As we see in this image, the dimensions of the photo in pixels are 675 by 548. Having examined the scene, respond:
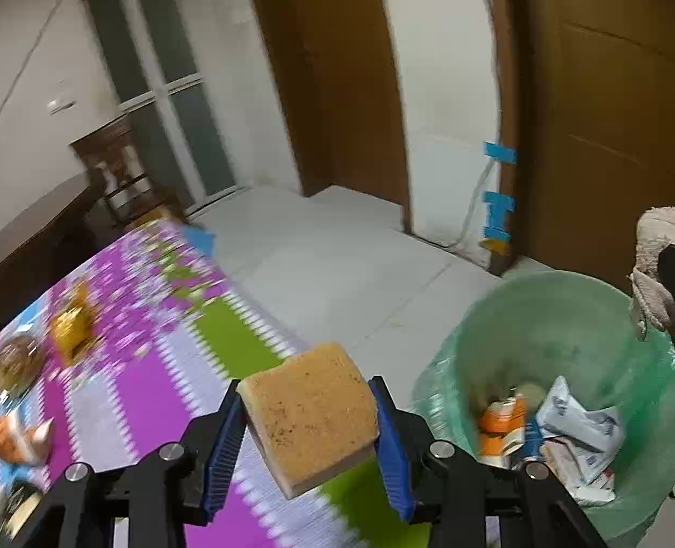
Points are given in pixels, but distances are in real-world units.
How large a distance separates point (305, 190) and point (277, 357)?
6.875 feet

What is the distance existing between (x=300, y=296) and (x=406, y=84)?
3.411 feet

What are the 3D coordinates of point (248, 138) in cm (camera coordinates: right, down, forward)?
(-68.0, -108.4, 238.9)

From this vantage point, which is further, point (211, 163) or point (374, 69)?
point (211, 163)

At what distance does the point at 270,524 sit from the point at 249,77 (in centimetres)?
238.1

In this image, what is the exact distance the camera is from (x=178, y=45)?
174.9cm

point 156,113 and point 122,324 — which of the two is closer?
point 122,324

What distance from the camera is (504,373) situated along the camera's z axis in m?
0.332

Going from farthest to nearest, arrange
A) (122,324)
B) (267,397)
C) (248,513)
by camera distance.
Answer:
1. (122,324)
2. (248,513)
3. (267,397)

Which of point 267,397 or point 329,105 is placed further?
point 329,105

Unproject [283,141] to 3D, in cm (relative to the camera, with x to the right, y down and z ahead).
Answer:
(-34.7, -90.5, 209.2)

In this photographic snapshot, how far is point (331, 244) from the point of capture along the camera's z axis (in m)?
1.739

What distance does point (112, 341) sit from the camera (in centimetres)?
28.7

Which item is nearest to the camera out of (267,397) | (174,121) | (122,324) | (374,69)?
(267,397)

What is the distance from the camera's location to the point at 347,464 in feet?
0.279

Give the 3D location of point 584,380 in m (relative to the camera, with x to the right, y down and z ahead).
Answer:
(0.298, 0.114, 0.295)

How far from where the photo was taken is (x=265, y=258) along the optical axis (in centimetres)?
173.5

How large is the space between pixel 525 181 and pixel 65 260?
202.8 cm

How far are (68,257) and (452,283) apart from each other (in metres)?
1.776

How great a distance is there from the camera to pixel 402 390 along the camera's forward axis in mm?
1018

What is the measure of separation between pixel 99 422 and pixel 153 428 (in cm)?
6.7

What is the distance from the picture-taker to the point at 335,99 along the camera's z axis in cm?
181.2

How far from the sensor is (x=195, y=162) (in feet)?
7.443
